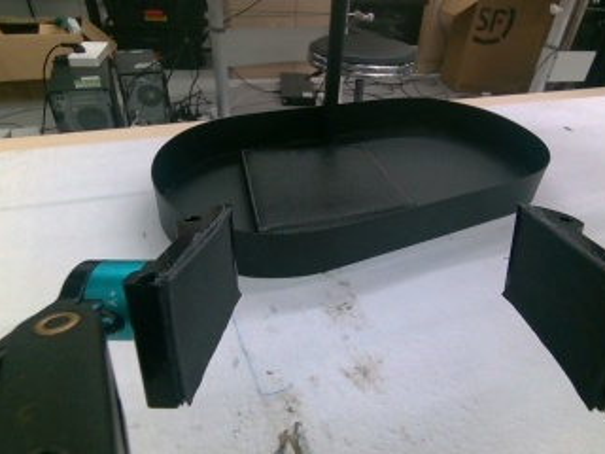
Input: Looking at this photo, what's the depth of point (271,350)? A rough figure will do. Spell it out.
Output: nineteen centimetres
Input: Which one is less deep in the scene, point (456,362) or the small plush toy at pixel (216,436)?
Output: not found
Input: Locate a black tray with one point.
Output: (352,178)
